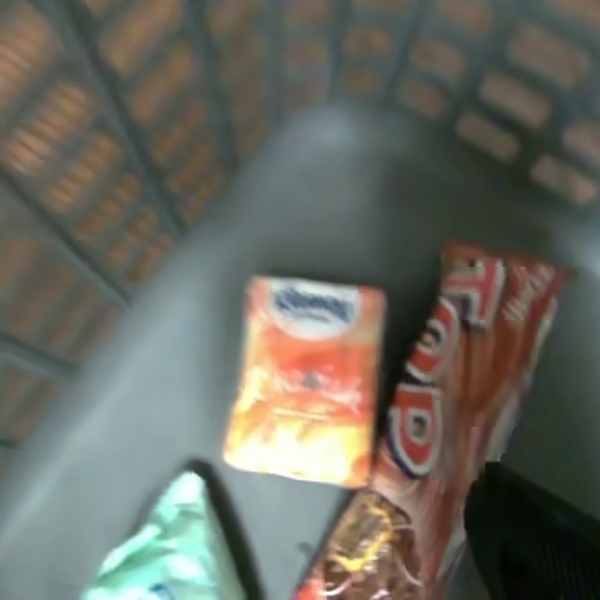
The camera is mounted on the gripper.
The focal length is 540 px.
If the orange packet at pixel 305,382 is nudged a bit to the right in the camera view, does the horizontal gap between it and the teal packet at pixel 169,542 shrink?
No.

Stitching this image onto the left end of a panorama, would the teal packet at pixel 169,542 sit nearer the stitch line than the far edge?
No.

